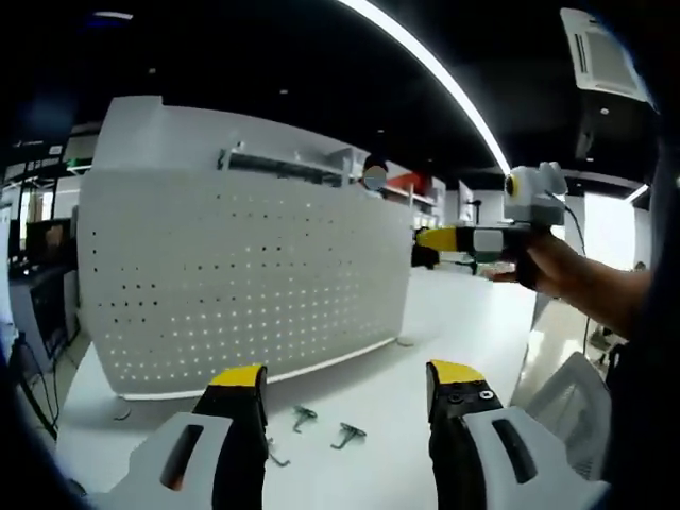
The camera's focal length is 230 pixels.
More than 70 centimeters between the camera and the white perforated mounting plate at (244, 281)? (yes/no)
No.

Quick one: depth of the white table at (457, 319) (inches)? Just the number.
30.3

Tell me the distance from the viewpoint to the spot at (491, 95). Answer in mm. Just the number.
1837

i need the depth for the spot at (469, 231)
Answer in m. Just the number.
0.205

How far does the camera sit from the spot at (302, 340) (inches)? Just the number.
16.2

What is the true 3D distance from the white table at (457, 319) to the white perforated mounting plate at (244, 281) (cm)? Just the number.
76.3

